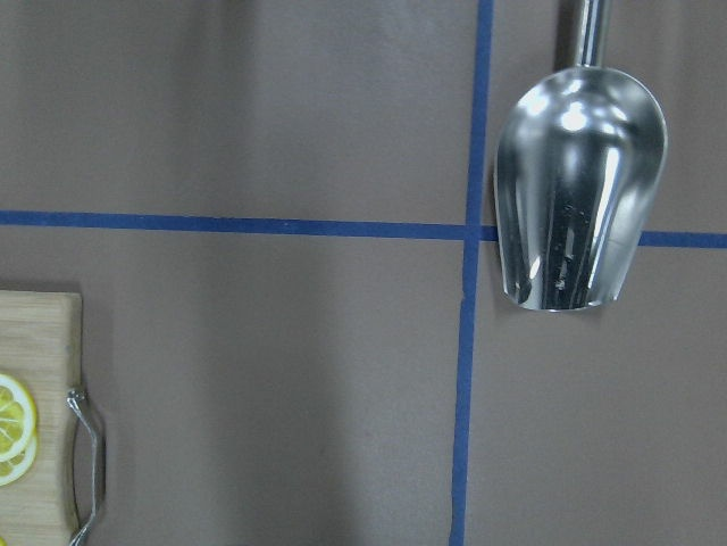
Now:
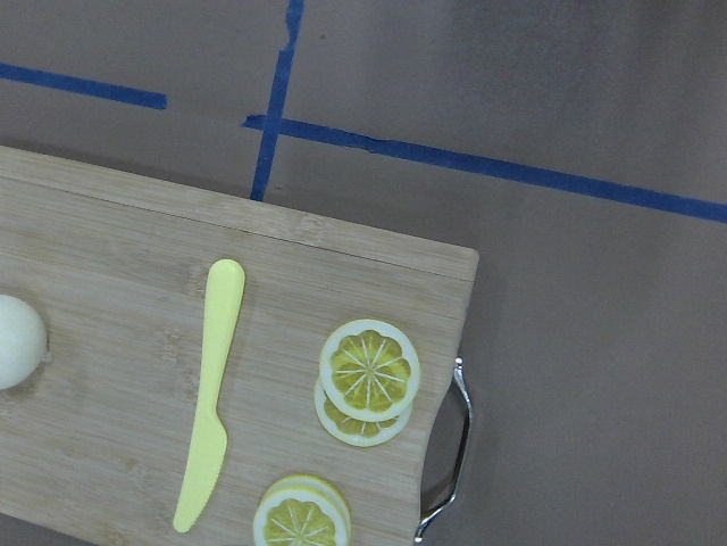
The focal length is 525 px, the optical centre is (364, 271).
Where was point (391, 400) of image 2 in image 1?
[12, 440]
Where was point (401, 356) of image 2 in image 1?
[13, 400]
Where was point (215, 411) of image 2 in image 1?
out of view
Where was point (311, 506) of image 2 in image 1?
out of view
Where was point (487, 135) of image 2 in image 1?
[68, 194]
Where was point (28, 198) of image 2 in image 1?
out of view
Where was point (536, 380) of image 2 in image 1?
[152, 394]
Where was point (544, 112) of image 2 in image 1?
[109, 167]
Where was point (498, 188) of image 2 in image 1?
[86, 237]
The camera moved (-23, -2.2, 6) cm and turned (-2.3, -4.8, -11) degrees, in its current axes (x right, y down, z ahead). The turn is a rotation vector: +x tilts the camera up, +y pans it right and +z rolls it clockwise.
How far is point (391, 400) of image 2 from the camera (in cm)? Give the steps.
Same point in image 1: (12, 440)
Lens distortion: small
With the camera's turn undone = (12, 440) rotated by (2.3, 4.8, 11) degrees = (53, 347)
Parallax in x = 53 - 391 = -338 px
Pixels from centre = 53 - 364 = -311 px
Depth = (focal length · move right - pixels from centre · move ahead) / parallax = (525 · (-23) - (-311) · 6) / (-338) = (-12075 - (-1866)) / (-338) = -10209 / (-338) = 30.2 cm
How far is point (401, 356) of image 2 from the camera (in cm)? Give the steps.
Same point in image 1: (13, 400)
Lens distortion: small
With the camera's turn undone = (13, 400) rotated by (2.3, 4.8, 11) degrees = (60, 311)
Parallax in x = 60 - 401 = -341 px
Pixels from centre = 60 - 364 = -304 px
Depth = (focal length · move right - pixels from centre · move ahead) / parallax = (525 · (-23) - (-304) · 6) / (-341) = (-12075 - (-1824)) / (-341) = -10251 / (-341) = 30.1 cm
